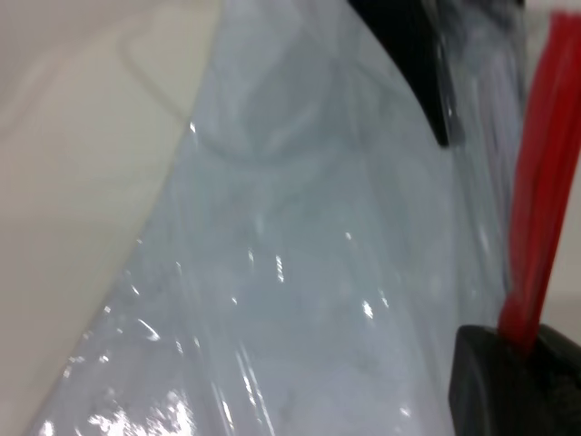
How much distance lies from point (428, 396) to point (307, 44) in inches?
6.98

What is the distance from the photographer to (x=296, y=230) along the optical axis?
0.26 metres

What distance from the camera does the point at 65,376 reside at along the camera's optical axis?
27.7cm

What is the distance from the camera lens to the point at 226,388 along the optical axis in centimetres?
25.7

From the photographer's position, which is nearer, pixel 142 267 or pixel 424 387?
pixel 424 387

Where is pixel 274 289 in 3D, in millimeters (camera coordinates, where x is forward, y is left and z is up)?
(260, 5, -31)

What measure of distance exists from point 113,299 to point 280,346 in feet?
0.29

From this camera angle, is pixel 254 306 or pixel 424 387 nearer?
pixel 424 387

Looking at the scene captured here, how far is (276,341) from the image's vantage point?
0.26m

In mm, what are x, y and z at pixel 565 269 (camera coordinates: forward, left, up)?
(231, -116, -19)

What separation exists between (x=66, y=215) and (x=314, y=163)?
13.6cm

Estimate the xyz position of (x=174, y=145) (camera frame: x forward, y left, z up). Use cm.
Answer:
(28.8, 5.8, 4.0)

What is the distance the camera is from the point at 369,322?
244 millimetres

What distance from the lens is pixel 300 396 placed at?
0.810 ft

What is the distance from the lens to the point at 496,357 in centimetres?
11.0

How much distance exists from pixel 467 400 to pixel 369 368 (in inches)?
5.10

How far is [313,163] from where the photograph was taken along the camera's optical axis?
264mm

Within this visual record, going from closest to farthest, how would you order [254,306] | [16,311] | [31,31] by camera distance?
[254,306] < [16,311] < [31,31]

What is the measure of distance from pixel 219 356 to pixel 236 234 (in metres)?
0.06

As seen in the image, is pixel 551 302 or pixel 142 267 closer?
pixel 551 302

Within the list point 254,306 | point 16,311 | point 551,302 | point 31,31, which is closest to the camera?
point 551,302

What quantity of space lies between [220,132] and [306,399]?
0.450 ft

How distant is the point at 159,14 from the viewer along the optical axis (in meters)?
0.31
